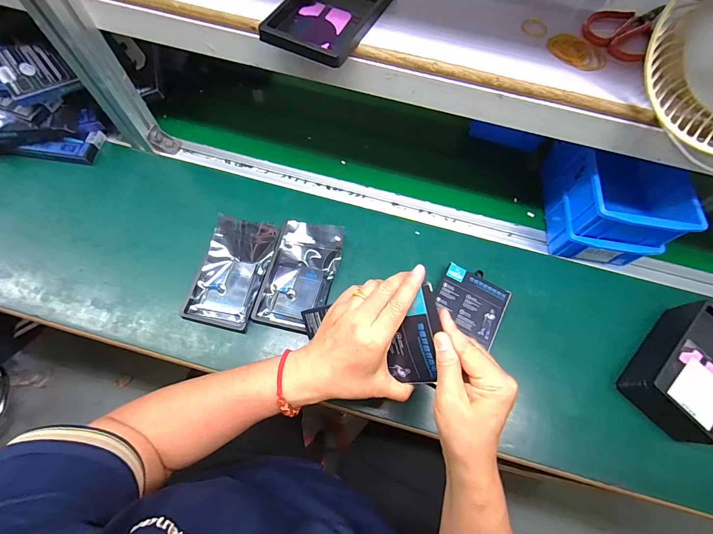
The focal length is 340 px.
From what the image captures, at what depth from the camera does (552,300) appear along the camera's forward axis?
49.2 cm

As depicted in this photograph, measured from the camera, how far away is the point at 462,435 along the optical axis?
0.909ft

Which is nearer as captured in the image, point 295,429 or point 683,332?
point 683,332

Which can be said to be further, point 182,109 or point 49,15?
point 182,109

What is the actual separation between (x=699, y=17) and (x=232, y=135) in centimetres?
67.8

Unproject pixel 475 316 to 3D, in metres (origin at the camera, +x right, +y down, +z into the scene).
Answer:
(0.164, 0.068, 0.462)

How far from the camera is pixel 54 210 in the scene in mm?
513

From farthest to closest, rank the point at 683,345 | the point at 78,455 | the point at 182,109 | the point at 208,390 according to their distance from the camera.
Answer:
the point at 182,109, the point at 683,345, the point at 208,390, the point at 78,455

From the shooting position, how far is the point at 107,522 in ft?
0.65

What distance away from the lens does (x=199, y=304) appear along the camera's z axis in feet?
1.52

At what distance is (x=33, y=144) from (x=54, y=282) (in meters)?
0.24

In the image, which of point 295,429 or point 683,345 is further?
point 295,429

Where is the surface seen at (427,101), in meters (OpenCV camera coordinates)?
(0.083, -0.192, 0.389)

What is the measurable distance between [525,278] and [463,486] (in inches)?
12.49

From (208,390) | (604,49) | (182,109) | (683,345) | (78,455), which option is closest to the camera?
(78,455)

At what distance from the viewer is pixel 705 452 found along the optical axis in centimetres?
43.4

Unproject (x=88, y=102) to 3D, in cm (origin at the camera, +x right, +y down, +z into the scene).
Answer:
(-44.5, -27.2, 55.7)

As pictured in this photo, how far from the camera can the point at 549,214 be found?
1.760 feet

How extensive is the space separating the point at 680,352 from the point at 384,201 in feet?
1.46

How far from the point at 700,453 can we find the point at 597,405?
0.14 metres

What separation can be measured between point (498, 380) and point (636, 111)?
1.017ft

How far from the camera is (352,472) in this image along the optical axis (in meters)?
0.51

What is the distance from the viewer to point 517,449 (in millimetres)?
406
